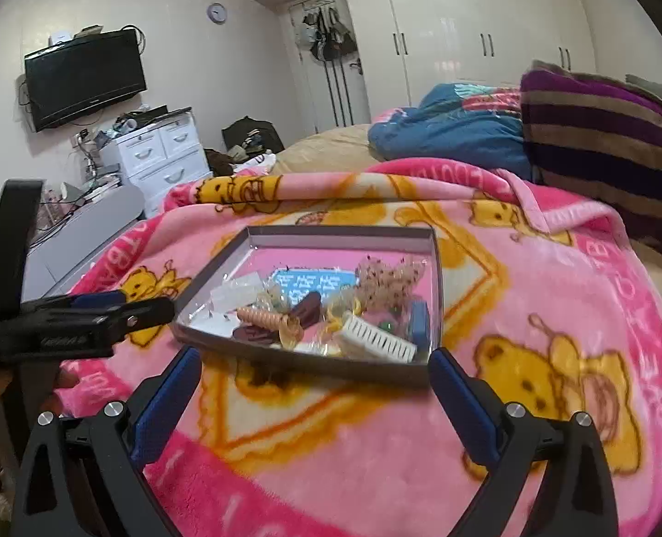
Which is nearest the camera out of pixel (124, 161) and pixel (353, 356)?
pixel (353, 356)
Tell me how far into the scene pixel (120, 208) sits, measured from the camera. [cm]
102.4 cm
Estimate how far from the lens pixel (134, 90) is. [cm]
112.6 cm
